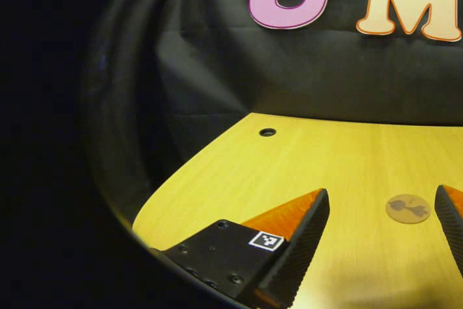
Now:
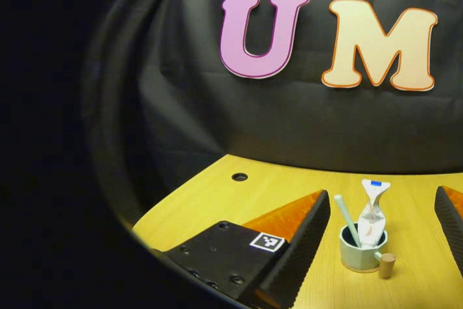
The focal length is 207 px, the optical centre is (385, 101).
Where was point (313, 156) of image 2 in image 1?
[344, 106]
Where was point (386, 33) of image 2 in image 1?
out of view
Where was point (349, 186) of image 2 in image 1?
[378, 139]
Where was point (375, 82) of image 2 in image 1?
[408, 31]
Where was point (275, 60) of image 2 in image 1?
[310, 10]
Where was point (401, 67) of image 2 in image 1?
[431, 18]
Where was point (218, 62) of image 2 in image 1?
[247, 17]
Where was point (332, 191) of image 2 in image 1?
[366, 139]
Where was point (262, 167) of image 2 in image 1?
[290, 121]
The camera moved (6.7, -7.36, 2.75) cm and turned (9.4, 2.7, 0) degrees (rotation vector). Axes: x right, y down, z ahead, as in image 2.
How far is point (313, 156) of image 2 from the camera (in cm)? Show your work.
In image 1: (344, 106)
Lens distortion: too large to triangulate
Depth by eye ≈ 61.6 cm
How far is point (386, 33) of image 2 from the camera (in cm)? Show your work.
In image 1: out of view, so can't triangulate
Depth by eye ≈ 58.3 cm
